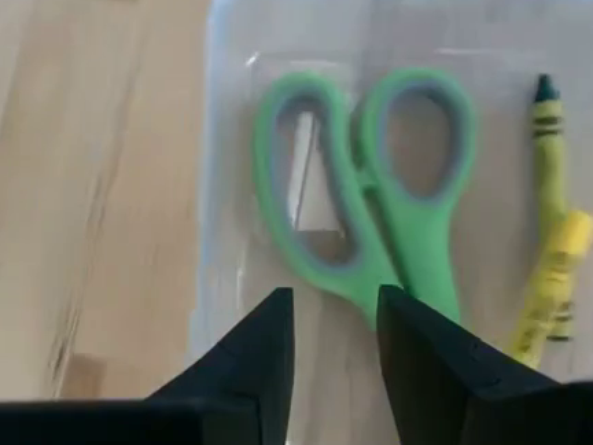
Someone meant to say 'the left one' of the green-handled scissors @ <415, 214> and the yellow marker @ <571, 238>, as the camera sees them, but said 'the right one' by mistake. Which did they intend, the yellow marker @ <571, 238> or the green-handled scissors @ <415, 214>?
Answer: the green-handled scissors
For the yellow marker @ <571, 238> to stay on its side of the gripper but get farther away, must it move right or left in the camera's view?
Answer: right
